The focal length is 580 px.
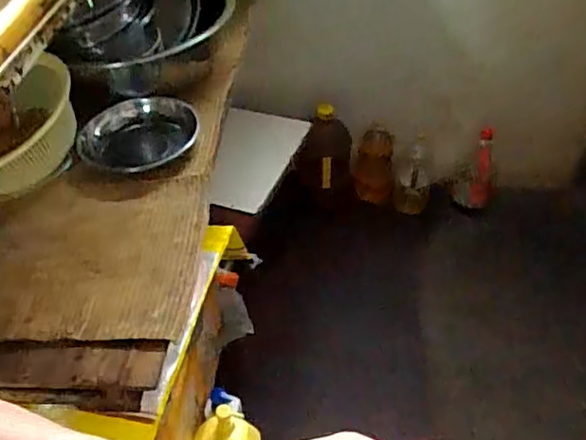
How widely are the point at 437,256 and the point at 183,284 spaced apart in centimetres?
144.7

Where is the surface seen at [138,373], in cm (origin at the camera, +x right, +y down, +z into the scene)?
(-16.5, 16.4, 61.9)

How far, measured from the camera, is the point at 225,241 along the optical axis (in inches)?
43.48

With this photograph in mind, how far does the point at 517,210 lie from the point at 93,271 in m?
1.58

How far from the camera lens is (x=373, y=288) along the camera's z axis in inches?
85.89

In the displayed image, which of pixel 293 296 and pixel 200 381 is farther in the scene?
pixel 293 296

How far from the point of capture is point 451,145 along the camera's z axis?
5.952ft

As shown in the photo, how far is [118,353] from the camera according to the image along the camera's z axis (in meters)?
0.64

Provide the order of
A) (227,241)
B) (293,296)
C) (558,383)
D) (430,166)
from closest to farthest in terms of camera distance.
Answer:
(227,241) < (558,383) < (430,166) < (293,296)

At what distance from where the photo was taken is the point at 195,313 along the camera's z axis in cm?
100.0

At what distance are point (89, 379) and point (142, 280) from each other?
0.459ft

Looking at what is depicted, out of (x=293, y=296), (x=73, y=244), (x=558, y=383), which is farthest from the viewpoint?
(x=293, y=296)

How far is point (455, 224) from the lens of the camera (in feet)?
6.37

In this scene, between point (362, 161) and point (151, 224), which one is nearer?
point (151, 224)

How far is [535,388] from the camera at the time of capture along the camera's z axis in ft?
5.34

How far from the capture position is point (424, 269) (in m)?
2.06

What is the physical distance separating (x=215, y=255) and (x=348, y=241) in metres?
1.11

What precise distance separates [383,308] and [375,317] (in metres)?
0.05

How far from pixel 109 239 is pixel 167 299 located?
14.2cm

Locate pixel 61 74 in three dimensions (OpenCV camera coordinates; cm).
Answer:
(-34.9, -21.9, 87.3)

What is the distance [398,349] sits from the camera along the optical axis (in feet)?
7.41

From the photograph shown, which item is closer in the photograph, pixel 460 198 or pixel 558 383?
pixel 558 383

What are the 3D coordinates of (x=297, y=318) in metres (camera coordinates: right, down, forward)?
(0.017, 0.392, 2.316)
